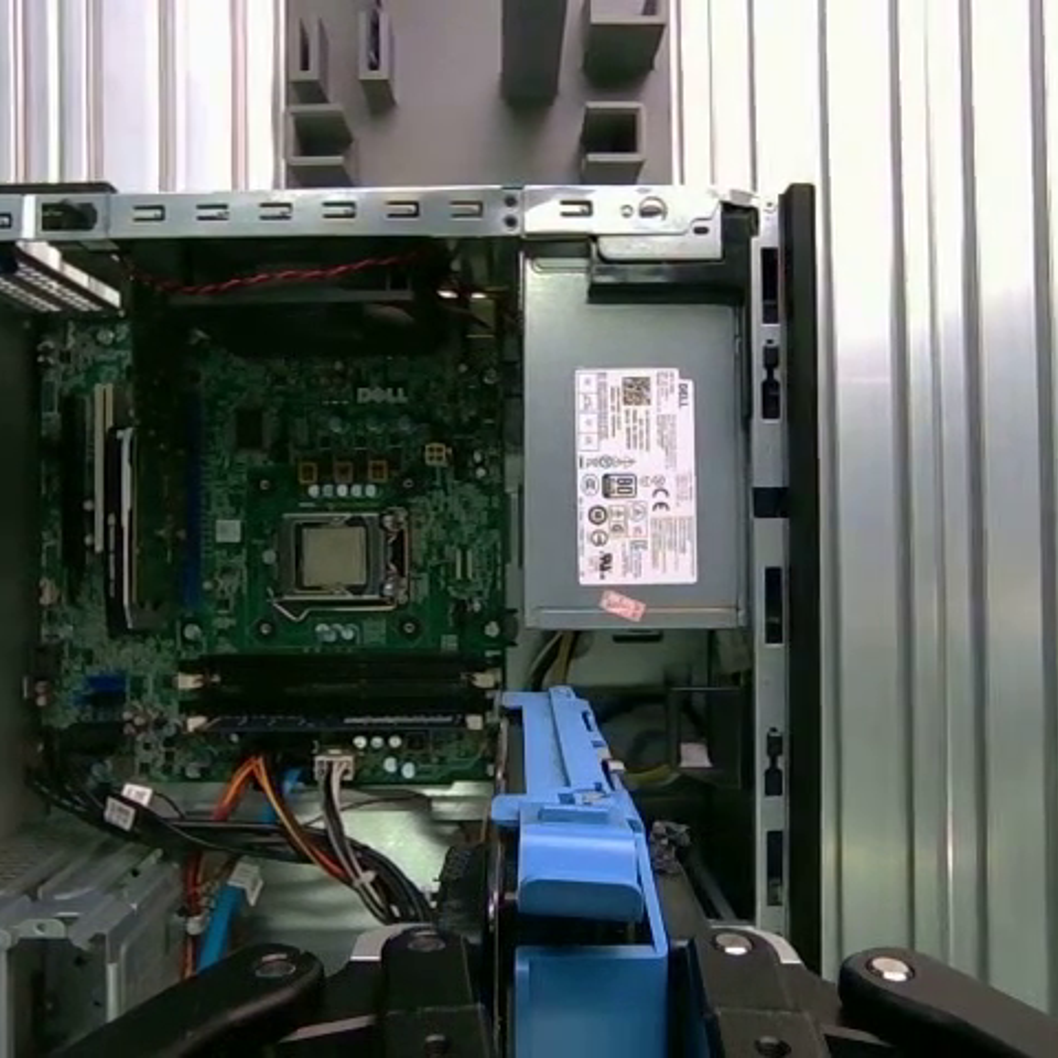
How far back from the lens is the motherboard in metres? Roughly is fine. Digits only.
0.45
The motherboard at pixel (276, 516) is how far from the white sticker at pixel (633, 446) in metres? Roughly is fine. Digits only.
0.22
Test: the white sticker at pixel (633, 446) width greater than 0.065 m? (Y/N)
N.
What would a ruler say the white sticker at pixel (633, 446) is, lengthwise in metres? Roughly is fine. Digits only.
0.08
